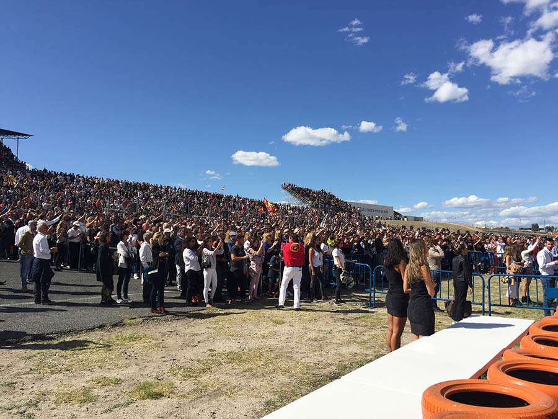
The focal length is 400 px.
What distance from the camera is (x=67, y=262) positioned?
13.9m

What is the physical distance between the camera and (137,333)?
6.88m

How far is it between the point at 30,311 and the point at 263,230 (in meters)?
7.69

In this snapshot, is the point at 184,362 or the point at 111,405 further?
the point at 184,362

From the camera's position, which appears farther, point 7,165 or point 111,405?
point 7,165

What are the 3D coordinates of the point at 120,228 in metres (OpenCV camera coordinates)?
(-5.39, 0.63, 13.50)

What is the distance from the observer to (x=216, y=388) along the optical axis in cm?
459

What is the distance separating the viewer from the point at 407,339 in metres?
6.84

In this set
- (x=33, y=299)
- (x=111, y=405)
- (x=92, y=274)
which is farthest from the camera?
(x=92, y=274)

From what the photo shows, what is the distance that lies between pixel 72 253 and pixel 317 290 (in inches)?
346

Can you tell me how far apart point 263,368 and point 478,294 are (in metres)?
10.1

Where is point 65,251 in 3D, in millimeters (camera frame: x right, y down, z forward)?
(-7451, 1471, 13844)

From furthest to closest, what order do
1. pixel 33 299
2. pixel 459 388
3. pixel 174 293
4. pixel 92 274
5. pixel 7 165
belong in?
pixel 7 165 > pixel 92 274 > pixel 174 293 > pixel 33 299 > pixel 459 388

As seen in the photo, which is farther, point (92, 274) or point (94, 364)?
point (92, 274)

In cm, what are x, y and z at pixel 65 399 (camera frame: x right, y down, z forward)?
(-226, 201, 421)

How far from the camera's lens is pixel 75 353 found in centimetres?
567

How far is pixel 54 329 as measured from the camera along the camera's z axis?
266 inches

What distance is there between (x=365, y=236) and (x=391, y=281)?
9.77 metres

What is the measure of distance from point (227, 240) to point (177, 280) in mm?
2315

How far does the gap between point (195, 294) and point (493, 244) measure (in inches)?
689

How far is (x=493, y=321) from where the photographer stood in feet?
16.8

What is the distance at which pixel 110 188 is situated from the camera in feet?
102

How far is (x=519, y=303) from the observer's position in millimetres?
10703
